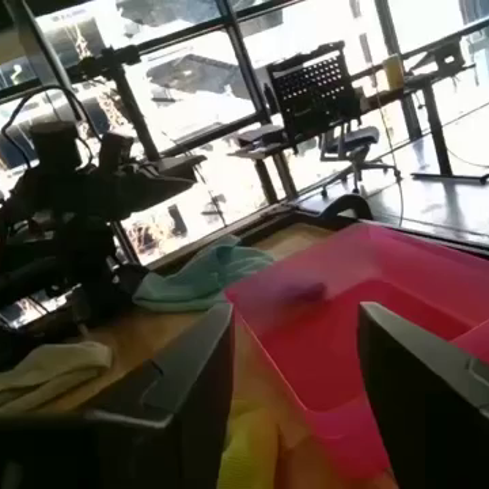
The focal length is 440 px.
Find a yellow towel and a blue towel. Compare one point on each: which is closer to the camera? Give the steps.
Yellow towel: pixel (249, 457), depth: about 31.7 cm
Blue towel: pixel (189, 291), depth: about 68.5 cm
Comparison: 31.7 < 68.5
Closer to the camera: yellow towel
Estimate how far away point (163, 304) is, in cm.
68.5
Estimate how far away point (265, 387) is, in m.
0.418
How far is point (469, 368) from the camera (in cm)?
7.1
